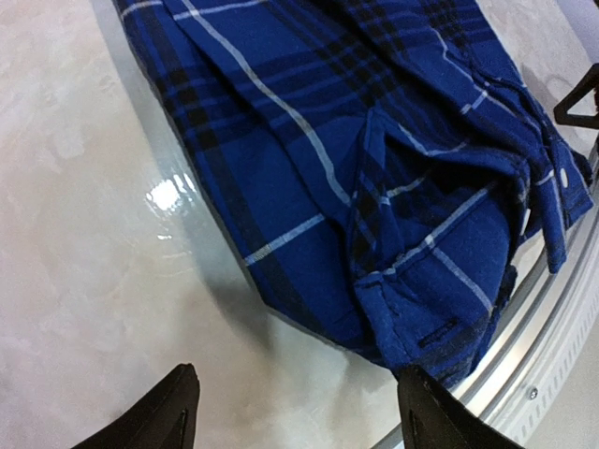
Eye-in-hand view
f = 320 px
Operator: If the robot's leftward approach in the camera view was meant to end in line with the white button at [562, 172], which error did it make, stopped short or overshot?
Robot: Overshot.
Operator: For the white button at [562, 172] to be deleted by the crop, which half of the frame should be trimmed off, left or right?
Robot: Right.
